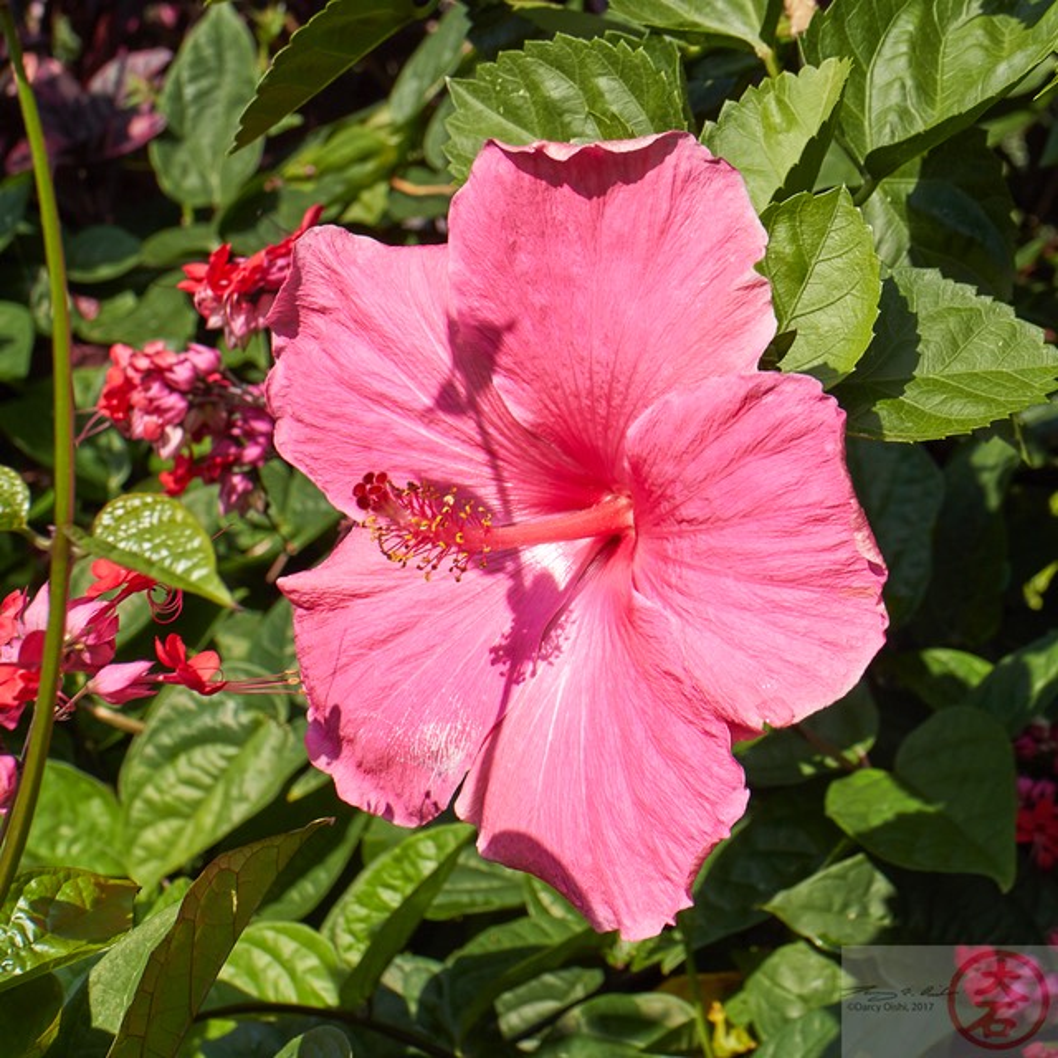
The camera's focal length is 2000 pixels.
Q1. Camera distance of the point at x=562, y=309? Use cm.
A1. Estimated at 35.8 centimeters.

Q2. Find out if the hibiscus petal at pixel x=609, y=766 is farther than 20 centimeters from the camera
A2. Yes.

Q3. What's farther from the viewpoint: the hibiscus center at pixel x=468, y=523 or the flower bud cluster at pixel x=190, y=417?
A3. It would be the flower bud cluster.

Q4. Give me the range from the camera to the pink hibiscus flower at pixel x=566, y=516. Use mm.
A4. Estimated at 391 millimeters.

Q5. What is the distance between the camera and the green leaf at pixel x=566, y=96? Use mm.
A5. Around 390 millimeters.

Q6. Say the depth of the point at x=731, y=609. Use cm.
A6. It's roughly 34.5 centimeters from the lens.

